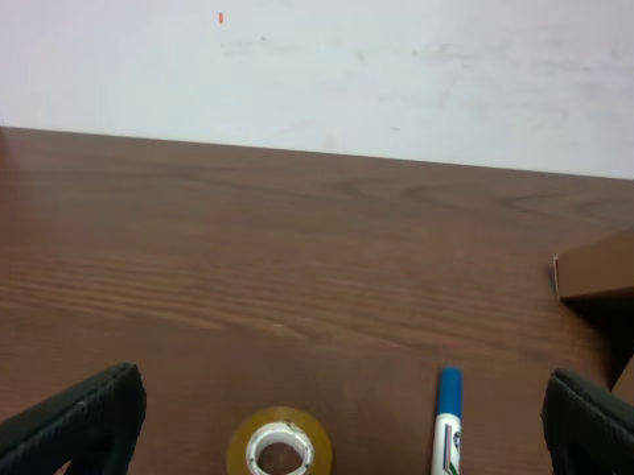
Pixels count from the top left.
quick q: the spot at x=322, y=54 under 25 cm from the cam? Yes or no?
No

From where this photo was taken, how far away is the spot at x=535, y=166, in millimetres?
563 mm

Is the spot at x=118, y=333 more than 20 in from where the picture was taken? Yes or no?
No

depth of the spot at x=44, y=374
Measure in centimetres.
29.1 cm

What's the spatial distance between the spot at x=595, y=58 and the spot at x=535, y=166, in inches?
5.7 in

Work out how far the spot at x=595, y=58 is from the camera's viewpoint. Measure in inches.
19.0 in

